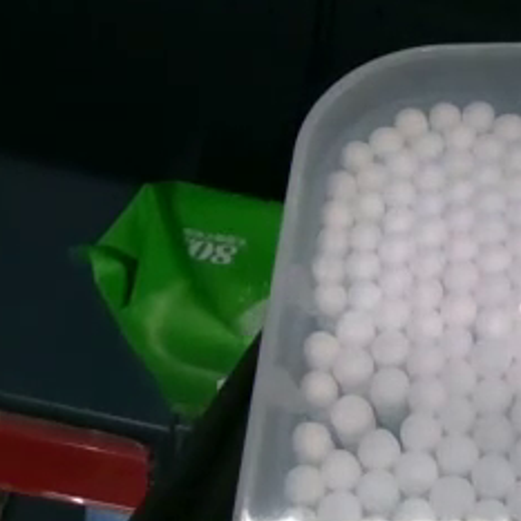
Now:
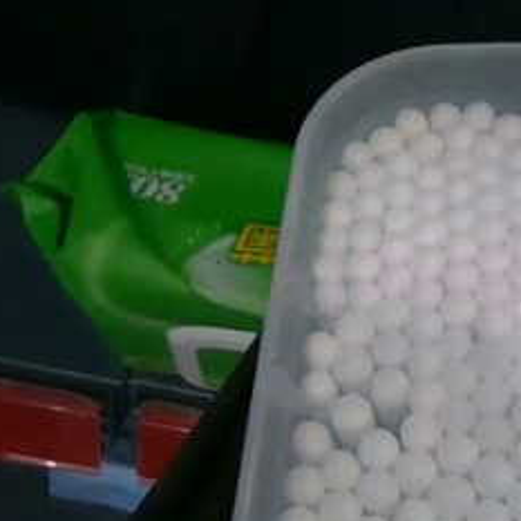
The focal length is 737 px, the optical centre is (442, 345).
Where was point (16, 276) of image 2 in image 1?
[74, 328]
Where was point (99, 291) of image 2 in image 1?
[159, 345]
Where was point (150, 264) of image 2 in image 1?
[206, 321]
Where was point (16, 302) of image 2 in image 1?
[74, 353]
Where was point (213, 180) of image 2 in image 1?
[262, 242]
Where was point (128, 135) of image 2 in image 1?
[187, 203]
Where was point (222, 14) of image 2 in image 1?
[265, 86]
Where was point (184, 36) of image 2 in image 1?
[230, 106]
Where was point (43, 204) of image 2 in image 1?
[111, 265]
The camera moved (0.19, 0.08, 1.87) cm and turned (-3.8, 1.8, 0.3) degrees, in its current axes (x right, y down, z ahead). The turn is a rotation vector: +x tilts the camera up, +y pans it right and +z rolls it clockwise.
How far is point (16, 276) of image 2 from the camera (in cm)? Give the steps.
Same point in image 1: (74, 328)
Lens distortion: small
Without the rotation = (74, 328) rotated by (3.8, -1.8, -0.3) degrees = (43, 280)
Parallax in x = 43 - 16 = 27 px
Pixels from centre = 43 - 442 = -399 px
Depth = (focal length * move right - pixels from centre * move ahead) / parallax = (737 * 0.19 - (-399) * 1.87) / 27 = (140.03 - (-746.13)) / 27 = 886.16 / 27 = 32.8 cm
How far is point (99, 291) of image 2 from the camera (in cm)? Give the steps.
Same point in image 1: (159, 345)
Lens distortion: small
Without the rotation = (159, 345) rotated by (3.8, -1.8, -0.3) degrees = (131, 297)
Parallax in x = 131 - 99 = 32 px
Pixels from centre = 131 - 442 = -311 px
Depth = (focal length * move right - pixels from centre * move ahead) / parallax = (737 * 0.19 - (-311) * 1.87) / 32 = (140.03 - (-581.57)) / 32 = 721.6 / 32 = 22.6 cm
